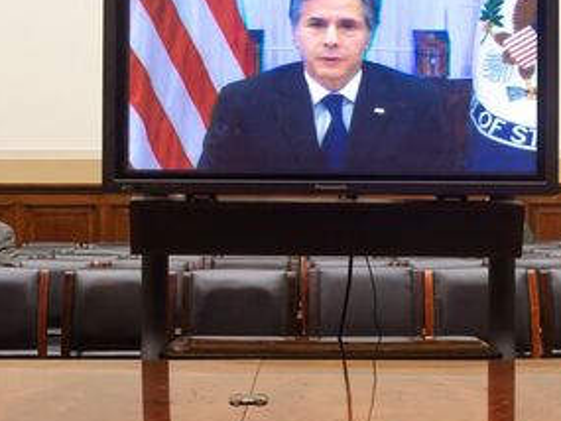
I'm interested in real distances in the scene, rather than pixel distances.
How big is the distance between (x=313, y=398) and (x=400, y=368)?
1.11 ft

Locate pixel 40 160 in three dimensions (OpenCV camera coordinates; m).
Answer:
(-2.18, -0.45, 9.86)

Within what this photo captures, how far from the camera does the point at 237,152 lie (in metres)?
2.02

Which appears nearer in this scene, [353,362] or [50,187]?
[353,362]

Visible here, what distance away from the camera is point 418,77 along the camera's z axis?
2.00 metres

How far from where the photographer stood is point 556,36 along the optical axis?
1.99 metres

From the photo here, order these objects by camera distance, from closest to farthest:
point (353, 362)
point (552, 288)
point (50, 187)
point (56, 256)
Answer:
point (353, 362) < point (552, 288) < point (56, 256) < point (50, 187)

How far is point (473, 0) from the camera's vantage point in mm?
2018

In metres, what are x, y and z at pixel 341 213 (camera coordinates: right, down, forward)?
(0.12, 0.01, 2.03)

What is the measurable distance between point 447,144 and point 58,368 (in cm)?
82

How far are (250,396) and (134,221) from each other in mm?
659

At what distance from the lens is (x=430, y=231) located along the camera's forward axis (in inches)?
80.6

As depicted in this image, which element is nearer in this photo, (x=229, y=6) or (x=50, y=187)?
(x=229, y=6)

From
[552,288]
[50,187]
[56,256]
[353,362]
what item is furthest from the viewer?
[50,187]

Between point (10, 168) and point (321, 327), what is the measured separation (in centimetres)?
660

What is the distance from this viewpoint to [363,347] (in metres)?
2.14

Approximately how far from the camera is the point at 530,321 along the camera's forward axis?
12.2 feet

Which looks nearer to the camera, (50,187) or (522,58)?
(522,58)

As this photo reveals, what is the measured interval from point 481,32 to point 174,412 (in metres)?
1.01

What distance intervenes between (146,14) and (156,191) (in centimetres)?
34

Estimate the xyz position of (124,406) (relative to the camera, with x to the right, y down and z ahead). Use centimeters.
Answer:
(-21, 27, 144)

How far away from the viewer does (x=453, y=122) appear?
2005 millimetres

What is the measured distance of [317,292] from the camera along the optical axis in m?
3.92
